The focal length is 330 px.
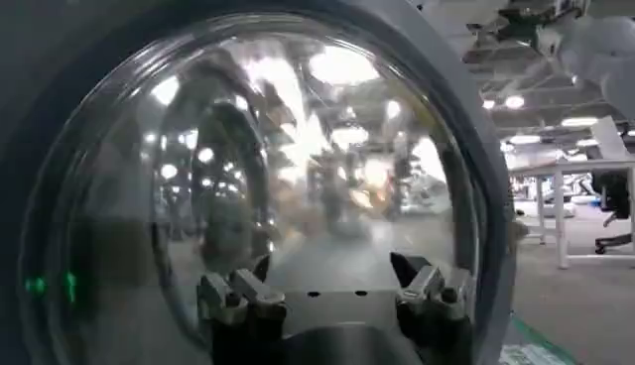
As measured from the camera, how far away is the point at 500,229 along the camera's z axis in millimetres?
391

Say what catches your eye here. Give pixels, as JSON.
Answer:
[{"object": "dryer door", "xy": [299, 150]}]
